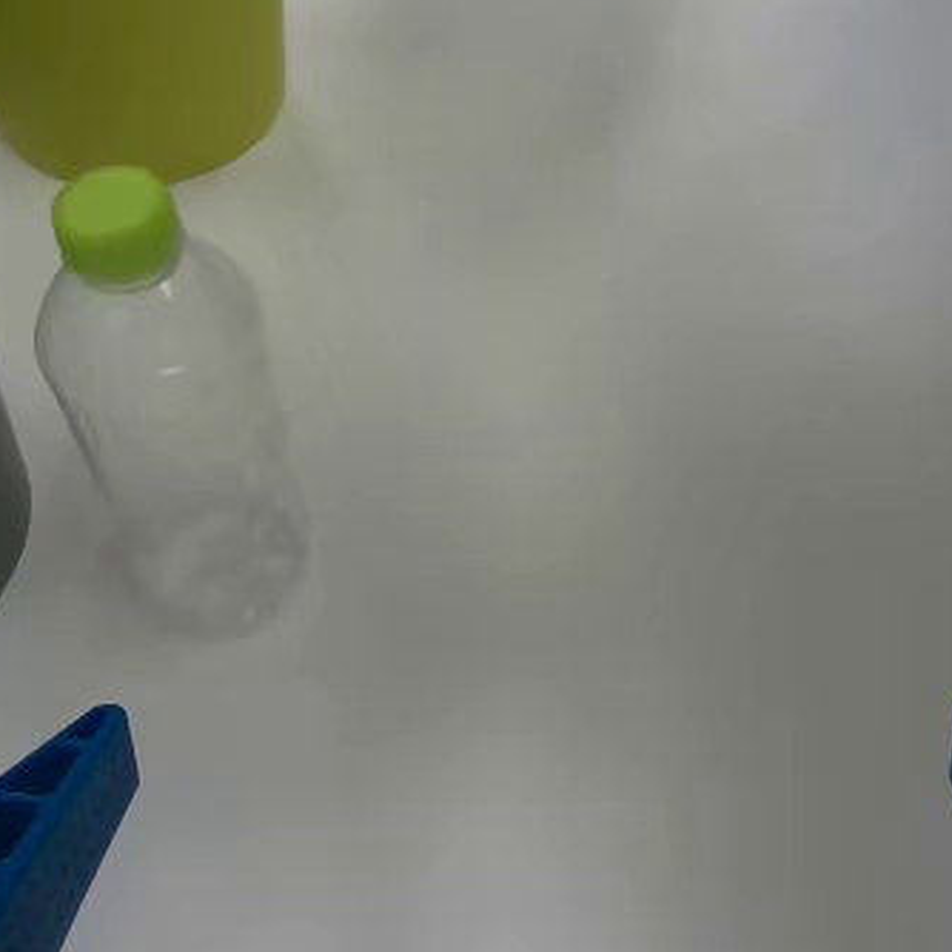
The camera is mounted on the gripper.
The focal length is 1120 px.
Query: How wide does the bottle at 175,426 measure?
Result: 6.0 centimeters.
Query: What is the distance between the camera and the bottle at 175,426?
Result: 32.7 centimeters.
